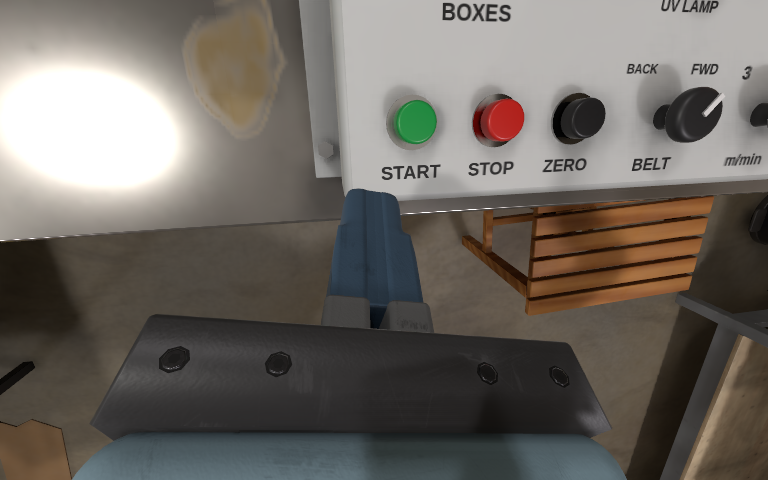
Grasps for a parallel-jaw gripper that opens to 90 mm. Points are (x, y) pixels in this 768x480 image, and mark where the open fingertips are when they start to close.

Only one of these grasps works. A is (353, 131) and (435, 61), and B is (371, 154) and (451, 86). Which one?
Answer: B

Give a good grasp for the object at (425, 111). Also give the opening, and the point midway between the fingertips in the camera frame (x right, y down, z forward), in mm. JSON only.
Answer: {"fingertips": [[406, 79], [415, 163]], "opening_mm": 44, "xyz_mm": [15, -64, 170]}

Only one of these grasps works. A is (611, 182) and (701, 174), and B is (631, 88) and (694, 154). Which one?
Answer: B

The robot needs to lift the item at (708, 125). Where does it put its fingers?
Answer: [[659, 160], [680, 69]]

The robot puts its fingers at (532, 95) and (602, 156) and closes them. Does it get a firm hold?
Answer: Yes

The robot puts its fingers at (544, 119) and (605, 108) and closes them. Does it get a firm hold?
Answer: Yes

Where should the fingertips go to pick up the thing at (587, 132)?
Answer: [[569, 156], [580, 78]]

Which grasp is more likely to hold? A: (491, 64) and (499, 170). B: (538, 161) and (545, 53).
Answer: A

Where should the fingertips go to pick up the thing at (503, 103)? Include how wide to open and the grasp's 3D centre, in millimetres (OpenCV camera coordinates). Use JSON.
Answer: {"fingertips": [[495, 158], [497, 77]], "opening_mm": 43, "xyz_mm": [64, -69, 177]}

